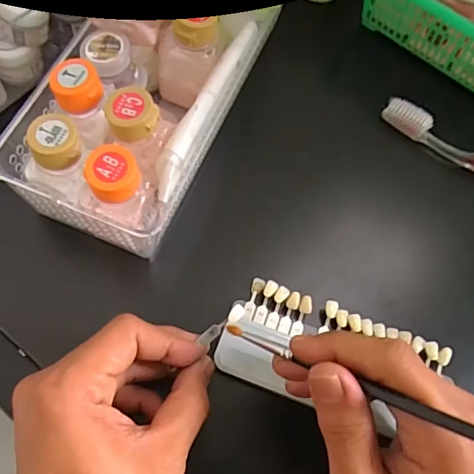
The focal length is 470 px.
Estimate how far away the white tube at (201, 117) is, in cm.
30.4
